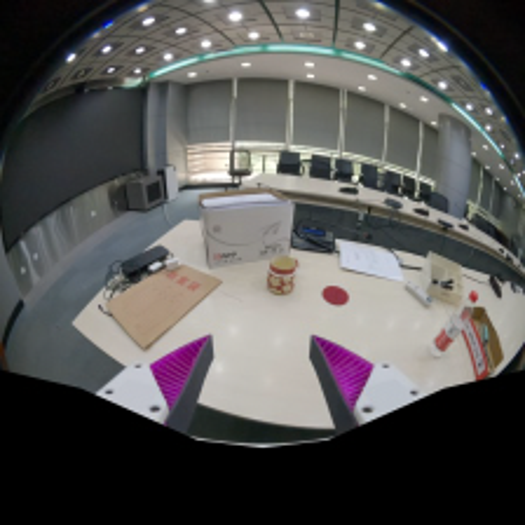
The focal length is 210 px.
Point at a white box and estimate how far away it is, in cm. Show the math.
Position in the image: (244, 228)
Edges: (202, 232), (291, 226)
Size in pixels = √((291 − 202)² + (232 − 226)²) = 89 px
Real size ≈ 31.2 cm
Distance = focal length × real size ÷ size in pixels = 210 × 31.2 ÷ 89 = 73.6 cm
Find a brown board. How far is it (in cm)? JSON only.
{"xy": [162, 301], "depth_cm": 55.7}
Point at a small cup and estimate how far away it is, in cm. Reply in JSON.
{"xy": [282, 275], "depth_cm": 58.2}
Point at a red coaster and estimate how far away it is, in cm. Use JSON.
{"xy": [336, 296], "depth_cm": 62.0}
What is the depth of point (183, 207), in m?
3.707
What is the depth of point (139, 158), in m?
3.221
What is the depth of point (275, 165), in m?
4.676
